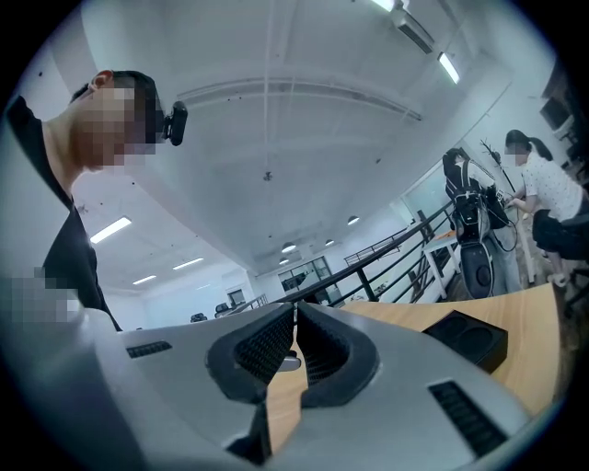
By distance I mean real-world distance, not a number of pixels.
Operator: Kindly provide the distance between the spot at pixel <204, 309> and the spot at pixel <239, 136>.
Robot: It's about 6.03 meters.
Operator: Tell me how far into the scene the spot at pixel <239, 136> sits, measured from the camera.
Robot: Roughly 2.06 meters from the viewpoint.
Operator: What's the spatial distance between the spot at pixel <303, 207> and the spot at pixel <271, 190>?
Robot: It comes to 1.85 meters.
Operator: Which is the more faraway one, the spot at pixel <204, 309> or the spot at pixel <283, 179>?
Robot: I'd go with the spot at pixel <204, 309>.
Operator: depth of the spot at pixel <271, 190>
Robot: About 3.78 meters.
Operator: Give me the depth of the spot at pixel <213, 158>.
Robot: 2.20 meters.
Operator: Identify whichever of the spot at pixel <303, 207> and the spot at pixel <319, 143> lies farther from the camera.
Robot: My answer is the spot at pixel <303, 207>.
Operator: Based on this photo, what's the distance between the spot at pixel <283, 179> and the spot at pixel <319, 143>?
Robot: About 1.29 meters, straight-line.
